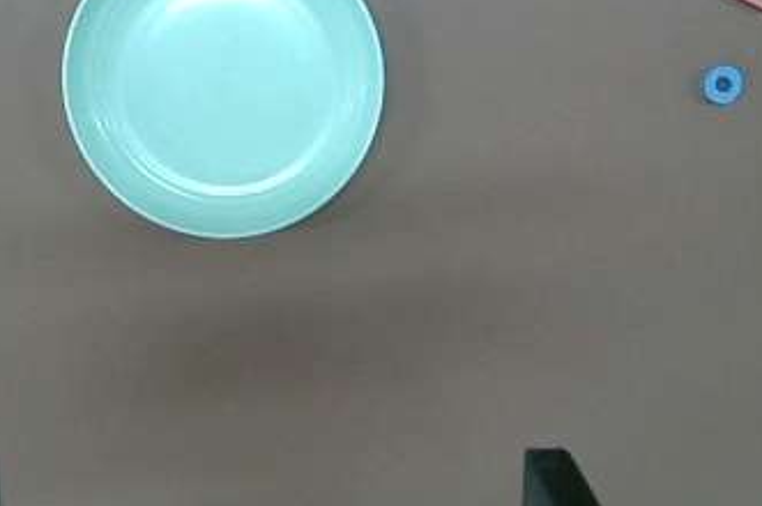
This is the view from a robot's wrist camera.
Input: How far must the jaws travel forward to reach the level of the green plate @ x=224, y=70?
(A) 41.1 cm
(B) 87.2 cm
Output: A
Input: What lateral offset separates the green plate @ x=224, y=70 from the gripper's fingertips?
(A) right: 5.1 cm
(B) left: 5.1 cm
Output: B
